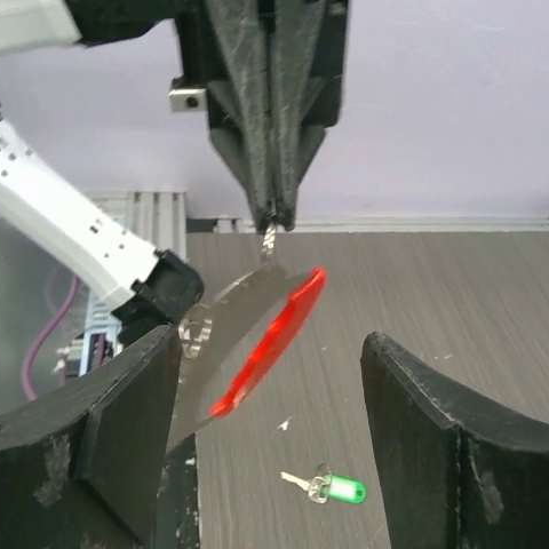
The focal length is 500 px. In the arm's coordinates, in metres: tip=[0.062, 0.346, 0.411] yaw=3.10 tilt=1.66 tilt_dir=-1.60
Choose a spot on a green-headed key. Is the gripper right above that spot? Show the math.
Green-headed key: pixel (339, 491)
Spot straight below the gripper: below the image
Error right in the image: about 0.120 m
Error up in the image: about 0.116 m
Image right, in the arm's axes = (cos(yaw), sin(yaw)) = (cos(3.10), sin(3.10)) = (-0.999, 0.042)
Image up, in the arm's axes = (-sin(yaw), cos(yaw)) = (-0.042, -0.999)
Move = error right * image right + error up * image up = 0.120 * (-0.999, 0.042) + 0.116 * (-0.042, -0.999) = (-0.125, -0.111) m
Goal = tip + move = (0.062, 0.346) + (-0.125, -0.111) = (-0.063, 0.235) m
Distance to move = sqrt((-0.125)^2 + (-0.111)^2) = 0.167 m
Lined up (within 0.02 m)? 0.167 >= 0.02, so no
